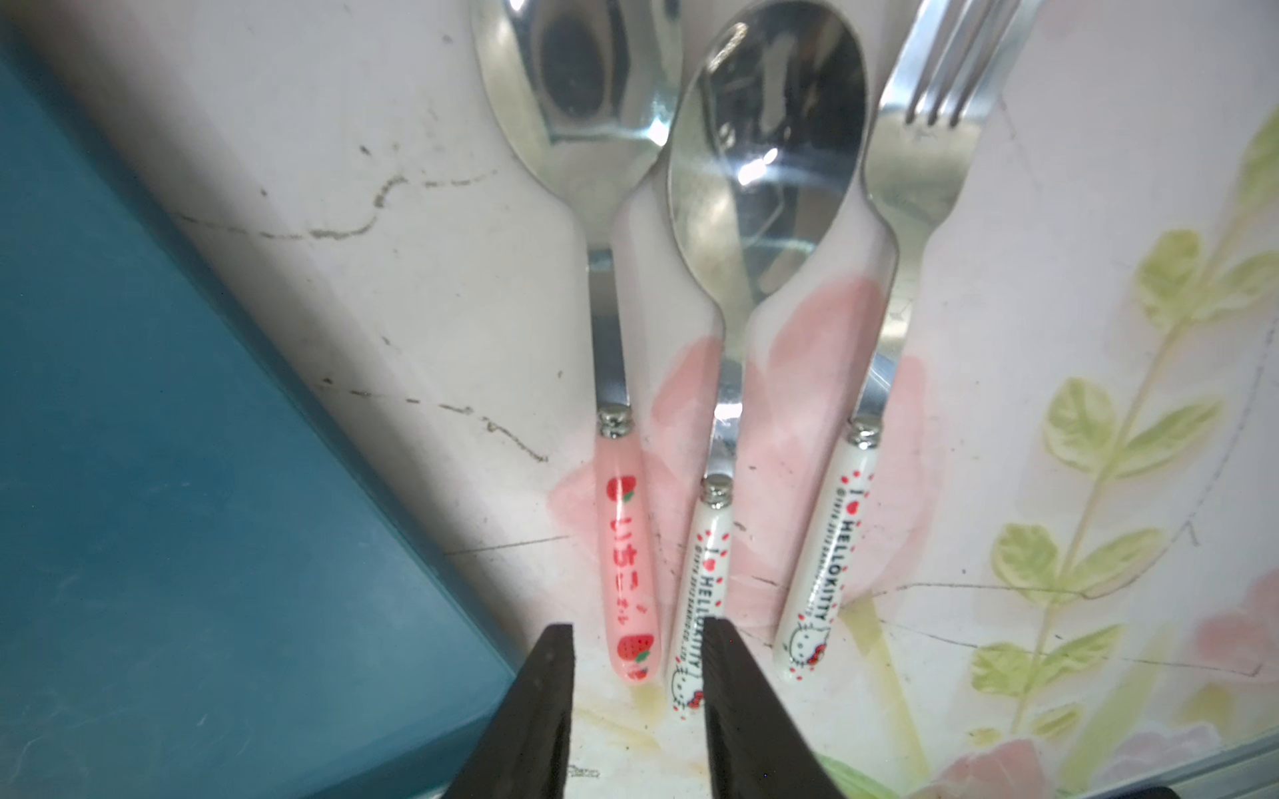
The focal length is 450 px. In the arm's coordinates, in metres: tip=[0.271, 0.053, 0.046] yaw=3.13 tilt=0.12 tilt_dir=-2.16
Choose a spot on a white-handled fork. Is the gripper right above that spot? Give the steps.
White-handled fork: pixel (966, 40)
Going straight down, the gripper lands at: (629, 556)
Offset right in the image ≈ 0.067 m
Offset up in the image ≈ 0.111 m
Image right, in the arm's axes = (cos(yaw), sin(yaw)) = (cos(3.13), sin(3.13)) = (-1.000, 0.012)
Image up, in the arm's axes = (-sin(yaw), cos(yaw)) = (-0.012, -1.000)
Move = offset right × image right + offset up × image up = 0.067 × (-1.000, 0.012) + 0.111 × (-0.012, -1.000) = (-0.068, -0.110) m
Goal = tip + move = (0.271, 0.053) + (-0.068, -0.110) = (0.203, -0.057) m
Length of the move = √((-0.068)² + (-0.110)²) = 0.129 m
Lined up (within 0.02 m)? 0.129 ≥ 0.02, so no
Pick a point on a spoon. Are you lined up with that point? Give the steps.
Spoon: pixel (579, 62)
Going straight down, the gripper lands at: (629, 556)
Offset right in the image ≈ -0.009 m
Offset up in the image ≈ 0.104 m
Image right, in the arm's axes = (cos(yaw), sin(yaw)) = (cos(3.13), sin(3.13)) = (-1.000, 0.012)
Image up, in the arm's axes = (-sin(yaw), cos(yaw)) = (-0.012, -1.000)
Move = offset right × image right + offset up × image up = -0.009 × (-1.000, 0.012) + 0.104 × (-0.012, -1.000) = (0.008, -0.104) m
Goal = tip + move = (0.271, 0.053) + (0.008, -0.104) = (0.279, -0.051) m
Length of the move = √(0.008² + (-0.104)²) = 0.104 m
Lined up (within 0.02 m)? 0.104 ≥ 0.02, so no
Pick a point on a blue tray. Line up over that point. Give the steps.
Blue tray: pixel (242, 647)
Going straight down, the gripper lands at: (629, 556)
Offset right in the image ≈ -0.113 m
Offset up in the image ≈ -0.030 m
Image right, in the arm's axes = (cos(yaw), sin(yaw)) = (cos(3.13), sin(3.13)) = (-1.000, 0.012)
Image up, in the arm's axes = (-sin(yaw), cos(yaw)) = (-0.012, -1.000)
Move = offset right × image right + offset up × image up = -0.113 × (-1.000, 0.012) + (-0.030) × (-0.012, -1.000) = (0.113, 0.029) m
Goal = tip + move = (0.271, 0.053) + (0.113, 0.029) = (0.384, 0.082) m
Length of the move = √(0.113² + 0.029²) = 0.117 m
Lined up before the move (within 0.02 m)? 0.117 ≥ 0.02, so no
